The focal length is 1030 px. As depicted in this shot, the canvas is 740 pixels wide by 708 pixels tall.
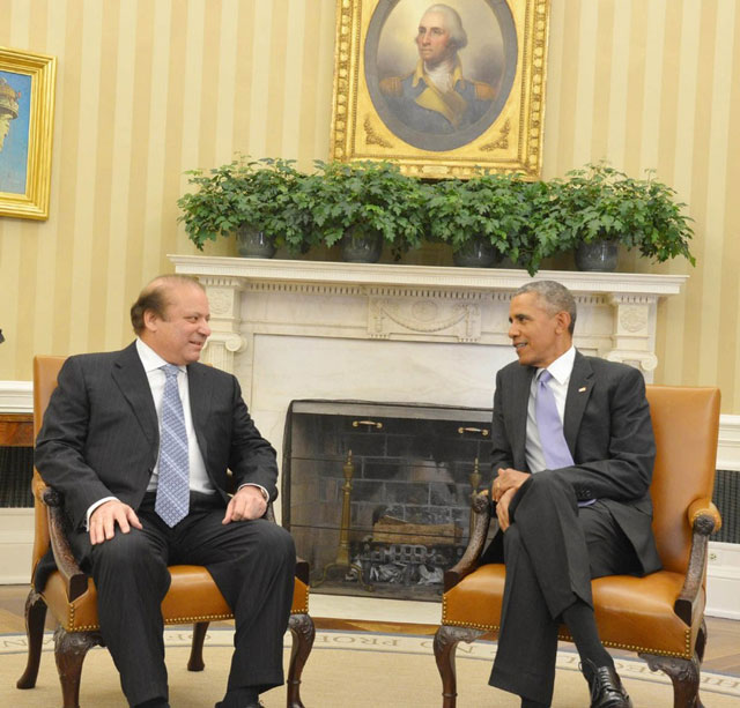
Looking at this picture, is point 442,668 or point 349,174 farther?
point 349,174

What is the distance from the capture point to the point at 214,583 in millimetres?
2971

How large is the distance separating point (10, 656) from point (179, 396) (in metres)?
1.35

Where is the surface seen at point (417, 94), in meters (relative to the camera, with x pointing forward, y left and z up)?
(5.38, -0.25, 1.36)

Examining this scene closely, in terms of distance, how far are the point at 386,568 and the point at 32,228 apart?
8.40 ft

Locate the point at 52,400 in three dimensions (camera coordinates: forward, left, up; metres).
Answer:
(3.17, 0.98, -0.14)

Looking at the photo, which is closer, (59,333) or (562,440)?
(562,440)

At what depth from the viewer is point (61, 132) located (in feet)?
17.8

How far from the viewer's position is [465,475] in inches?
207

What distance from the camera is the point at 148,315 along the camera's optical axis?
3275 mm

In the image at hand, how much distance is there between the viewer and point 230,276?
16.9 ft

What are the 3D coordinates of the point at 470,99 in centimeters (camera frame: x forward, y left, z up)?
(536, -52, 132)

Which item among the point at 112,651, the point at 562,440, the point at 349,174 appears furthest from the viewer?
the point at 349,174

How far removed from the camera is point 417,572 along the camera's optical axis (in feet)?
17.2

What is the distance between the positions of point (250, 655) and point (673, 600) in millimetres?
1198

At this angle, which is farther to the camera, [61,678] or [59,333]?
[59,333]

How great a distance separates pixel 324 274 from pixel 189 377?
73.1 inches

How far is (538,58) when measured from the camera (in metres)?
5.31

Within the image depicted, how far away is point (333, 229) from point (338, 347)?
666 mm

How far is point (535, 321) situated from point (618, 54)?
253cm

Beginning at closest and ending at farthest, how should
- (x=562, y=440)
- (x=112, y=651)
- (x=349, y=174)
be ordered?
(x=112, y=651)
(x=562, y=440)
(x=349, y=174)

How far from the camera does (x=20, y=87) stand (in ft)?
17.5

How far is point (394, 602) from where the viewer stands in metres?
5.08
